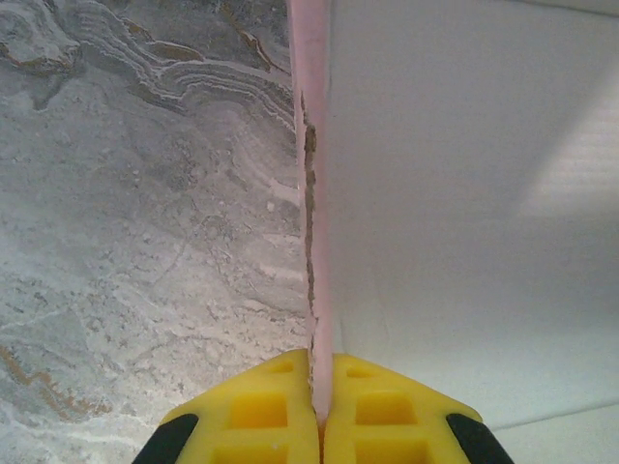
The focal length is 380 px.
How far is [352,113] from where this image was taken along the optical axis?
0.412 feet

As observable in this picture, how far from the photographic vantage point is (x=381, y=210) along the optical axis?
0.125m

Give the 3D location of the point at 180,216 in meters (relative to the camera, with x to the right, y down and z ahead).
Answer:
(-0.040, -0.005, 0.113)

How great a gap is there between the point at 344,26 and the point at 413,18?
0.025 m

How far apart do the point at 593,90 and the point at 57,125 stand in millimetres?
187

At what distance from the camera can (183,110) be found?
0.117 m

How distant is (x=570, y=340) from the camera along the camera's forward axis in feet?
0.446

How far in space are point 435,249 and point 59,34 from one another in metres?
0.135

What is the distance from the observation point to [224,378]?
0.363 feet

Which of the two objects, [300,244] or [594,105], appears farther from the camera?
[594,105]

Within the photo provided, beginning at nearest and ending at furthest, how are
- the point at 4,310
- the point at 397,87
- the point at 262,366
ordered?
the point at 262,366 < the point at 4,310 < the point at 397,87

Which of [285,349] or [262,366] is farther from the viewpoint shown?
[285,349]

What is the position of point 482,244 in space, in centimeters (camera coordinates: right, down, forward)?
(5.9, 0.4, 13.2)

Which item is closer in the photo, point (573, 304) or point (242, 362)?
point (242, 362)

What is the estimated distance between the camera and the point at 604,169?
0.144 meters

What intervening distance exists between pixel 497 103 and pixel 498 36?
25 millimetres

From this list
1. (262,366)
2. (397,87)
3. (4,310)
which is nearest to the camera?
(262,366)

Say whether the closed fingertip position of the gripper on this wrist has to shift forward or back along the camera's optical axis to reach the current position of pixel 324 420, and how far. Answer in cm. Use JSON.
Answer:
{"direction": "back", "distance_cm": 3.1}

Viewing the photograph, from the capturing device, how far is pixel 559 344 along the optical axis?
0.135 meters

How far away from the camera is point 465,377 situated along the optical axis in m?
0.127

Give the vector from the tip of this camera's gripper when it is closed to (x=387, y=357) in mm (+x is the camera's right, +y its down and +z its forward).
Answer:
(22, 5, 29)

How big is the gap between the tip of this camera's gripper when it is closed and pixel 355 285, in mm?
36

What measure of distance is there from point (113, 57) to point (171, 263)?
2.59 inches

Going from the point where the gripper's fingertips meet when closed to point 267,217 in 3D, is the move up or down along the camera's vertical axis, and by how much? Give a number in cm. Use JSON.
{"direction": "up", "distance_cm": 4.0}

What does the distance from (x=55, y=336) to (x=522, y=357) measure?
0.486ft

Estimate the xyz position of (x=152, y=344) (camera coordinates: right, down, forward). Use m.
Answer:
(-0.046, 0.032, 0.108)

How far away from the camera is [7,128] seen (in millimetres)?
107
